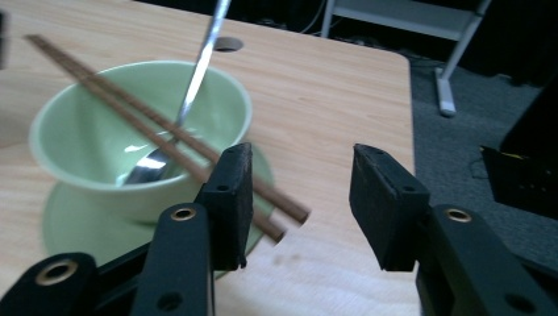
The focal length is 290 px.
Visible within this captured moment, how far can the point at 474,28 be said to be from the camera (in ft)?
4.809

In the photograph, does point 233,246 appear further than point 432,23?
No

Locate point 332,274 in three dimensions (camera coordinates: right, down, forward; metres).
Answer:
(0.034, 0.073, 0.180)

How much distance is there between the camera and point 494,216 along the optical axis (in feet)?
3.326

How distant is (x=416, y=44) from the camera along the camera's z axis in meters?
1.865

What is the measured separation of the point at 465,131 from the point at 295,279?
4.857 feet

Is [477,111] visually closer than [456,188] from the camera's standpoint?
No

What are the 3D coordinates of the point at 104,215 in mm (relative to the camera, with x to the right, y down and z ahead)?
(-117, 38, 192)

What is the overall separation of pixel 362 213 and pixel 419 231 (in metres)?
0.023

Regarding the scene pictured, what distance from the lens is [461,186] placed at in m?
1.102

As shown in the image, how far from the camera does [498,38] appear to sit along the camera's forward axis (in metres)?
1.642

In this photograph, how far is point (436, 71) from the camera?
1682 mm

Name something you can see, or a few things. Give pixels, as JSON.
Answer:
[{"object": "sticks", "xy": [165, 124]}]

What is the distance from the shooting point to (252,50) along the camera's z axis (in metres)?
0.387

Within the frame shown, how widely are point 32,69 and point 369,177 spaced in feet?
1.301

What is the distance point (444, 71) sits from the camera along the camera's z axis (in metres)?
1.601

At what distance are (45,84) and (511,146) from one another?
4.876 ft

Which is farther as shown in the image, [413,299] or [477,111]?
[477,111]
